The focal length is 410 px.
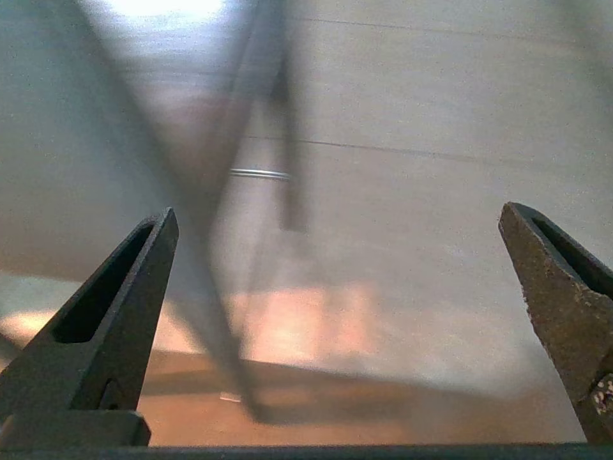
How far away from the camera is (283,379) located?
77.2cm

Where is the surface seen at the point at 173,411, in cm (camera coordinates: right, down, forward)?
(-23.9, 32.7, 73.9)

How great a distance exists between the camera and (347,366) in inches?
30.77

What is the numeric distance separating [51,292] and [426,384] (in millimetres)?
755

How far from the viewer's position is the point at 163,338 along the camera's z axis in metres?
0.81

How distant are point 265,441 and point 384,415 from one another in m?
0.21

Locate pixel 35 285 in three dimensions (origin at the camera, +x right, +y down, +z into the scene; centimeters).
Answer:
(-55.3, 11.4, 84.2)

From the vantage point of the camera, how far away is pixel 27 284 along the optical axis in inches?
33.08

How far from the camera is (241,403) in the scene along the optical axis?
2.459 ft

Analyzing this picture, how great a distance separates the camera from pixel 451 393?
0.75 meters

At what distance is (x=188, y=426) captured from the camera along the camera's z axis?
729 millimetres

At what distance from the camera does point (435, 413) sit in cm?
73.7

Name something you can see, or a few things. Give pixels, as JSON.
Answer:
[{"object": "blurred stool leg", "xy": [197, 282]}]
